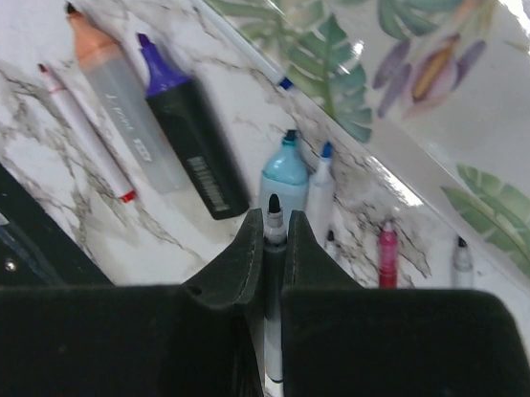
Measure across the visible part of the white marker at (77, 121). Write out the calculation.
Actual size ≈ 8.8 cm
Endpoints: (40, 64), (129, 200)
Size in pixels = √((129 − 40)² + (200 − 64)²) = 163 px
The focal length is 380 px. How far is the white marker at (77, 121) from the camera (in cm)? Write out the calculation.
Distance from the camera = focal length × actual size / size in pixels = 380 × 8.8 / 163 = 20.5 cm
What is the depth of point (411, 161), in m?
0.160
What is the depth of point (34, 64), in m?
0.208
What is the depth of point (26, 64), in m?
0.209
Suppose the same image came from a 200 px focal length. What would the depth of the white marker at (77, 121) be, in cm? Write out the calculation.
Distance from the camera = focal length × actual size / size in pixels = 200 × 8.8 / 163 = 10.8 cm
